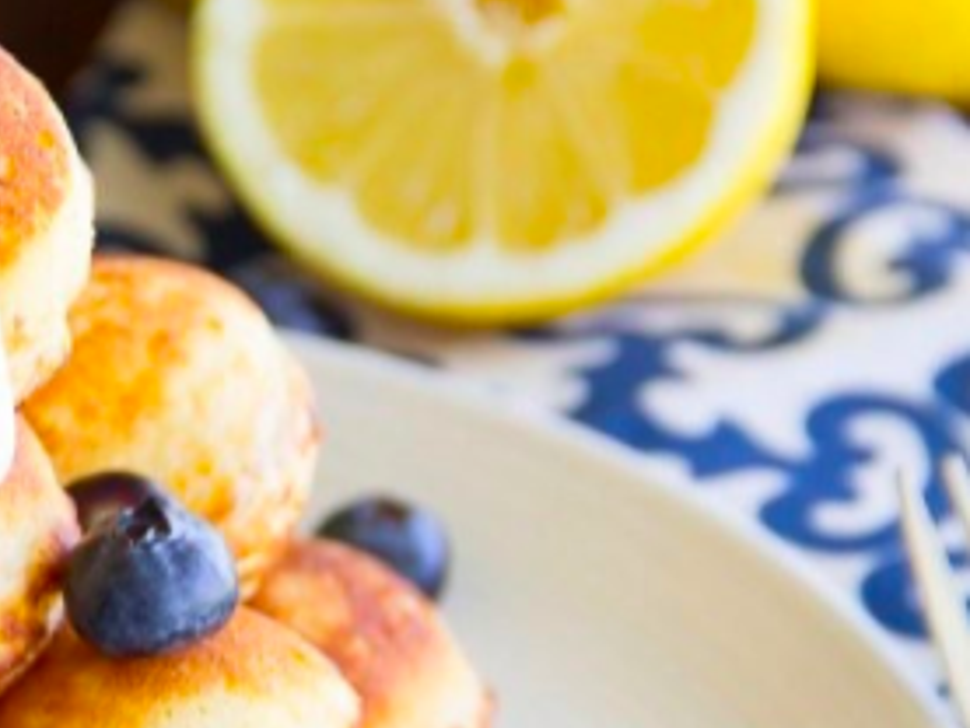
Question: Please tell me the depth of the blueberry at (x=152, y=579) as seen from the camera. [mm]
Answer: 381

Question: How far from the camera would you say the spot at (x=141, y=439) is in mm?
Answer: 410

Question: How far off is the spot at (x=824, y=715) from whoever took this picture in mm?
Answer: 463

Question: Compute the depth of the spot at (x=141, y=474) in camera coordinates. [mm]
Answer: 409

Question: need distance the blueberry at (x=152, y=579) to the spot at (x=814, y=712)
[mm]
Answer: 109

Question: What's the distance to the spot at (x=814, y=712) from the camera position in mm?
Answer: 464

